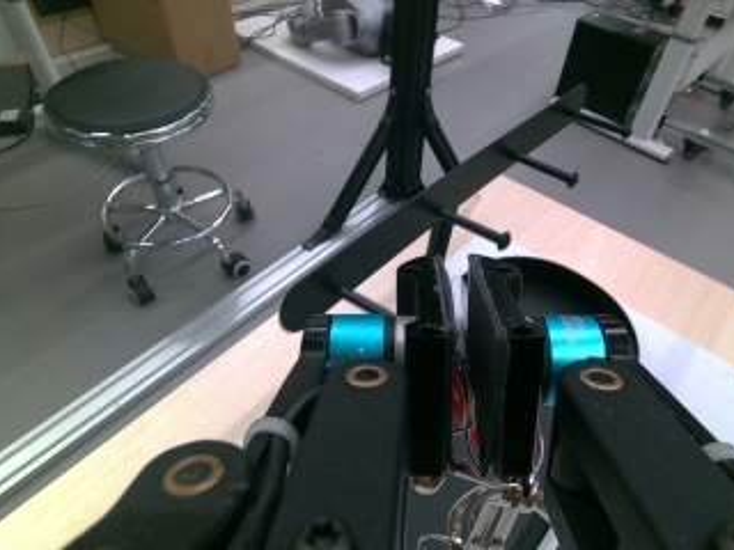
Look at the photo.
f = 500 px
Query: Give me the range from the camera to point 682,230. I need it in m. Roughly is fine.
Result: roughly 1.45 m
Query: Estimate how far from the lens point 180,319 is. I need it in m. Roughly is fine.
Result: roughly 1.22 m
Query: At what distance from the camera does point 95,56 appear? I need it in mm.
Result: roughly 2126 mm
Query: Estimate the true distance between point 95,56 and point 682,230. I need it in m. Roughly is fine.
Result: roughly 2.33 m
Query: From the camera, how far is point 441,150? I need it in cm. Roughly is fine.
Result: roughly 135 cm
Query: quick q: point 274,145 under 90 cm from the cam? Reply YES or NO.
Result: NO
